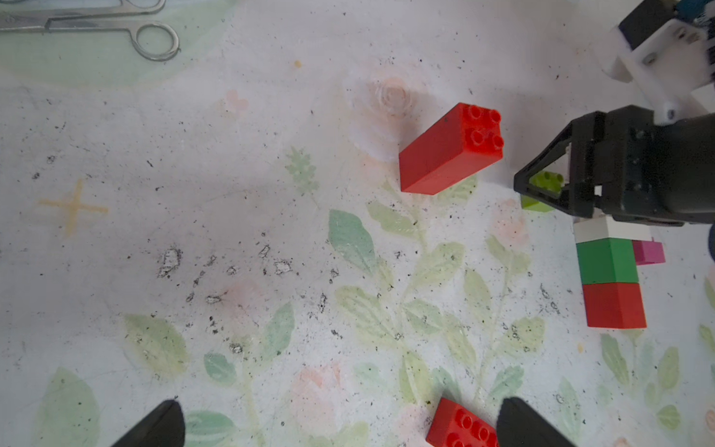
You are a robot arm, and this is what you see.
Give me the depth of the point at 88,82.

From the lens, the point at 88,82 is about 8in away.

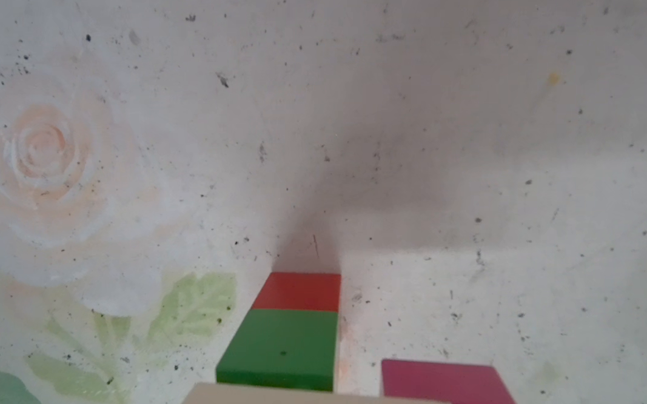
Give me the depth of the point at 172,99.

From the lens, the point at 172,99 is about 7in away.

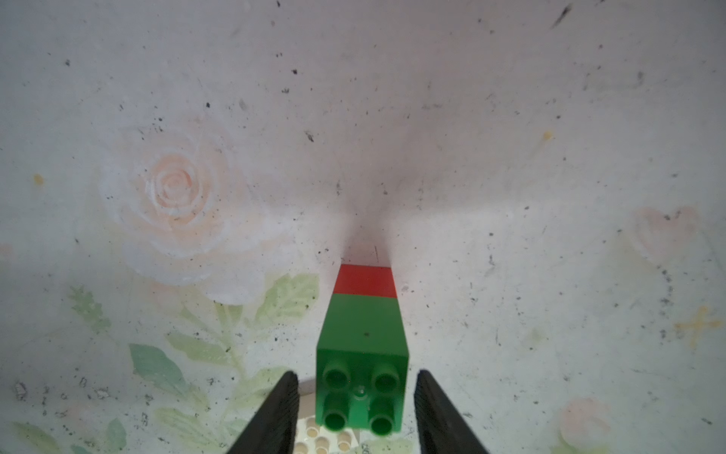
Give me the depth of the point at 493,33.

From the lens, the point at 493,33 is about 5in away.

